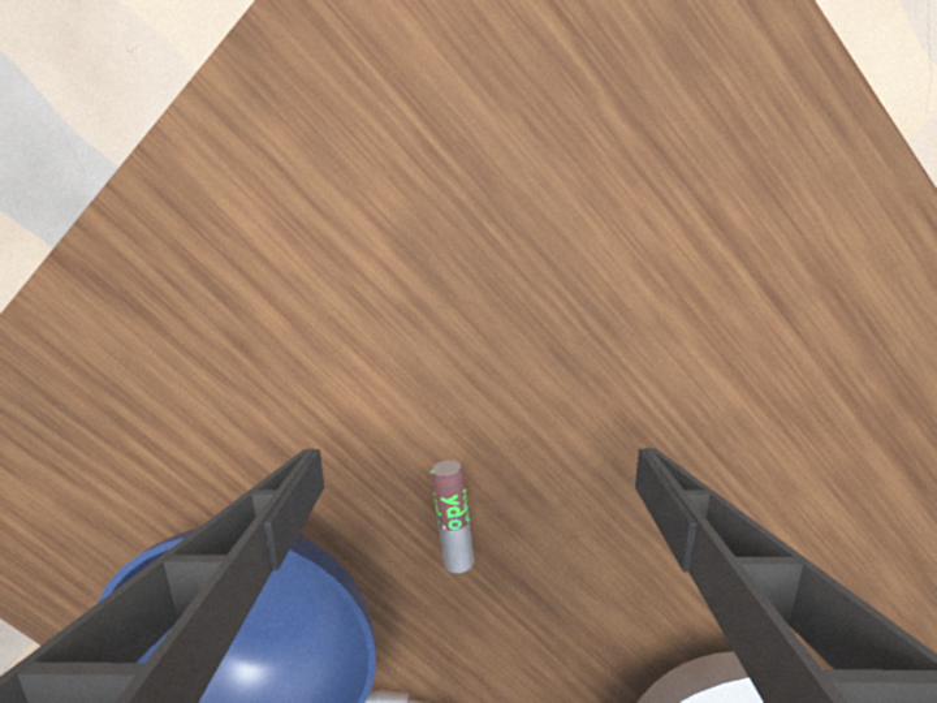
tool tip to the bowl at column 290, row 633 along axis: 4.4 centimeters
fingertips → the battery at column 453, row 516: 6.2 centimeters
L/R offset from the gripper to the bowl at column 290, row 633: Left: 9.3 centimeters
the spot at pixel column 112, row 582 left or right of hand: Left
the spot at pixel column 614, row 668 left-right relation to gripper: Right
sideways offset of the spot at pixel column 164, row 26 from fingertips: Left: 11.5 centimeters
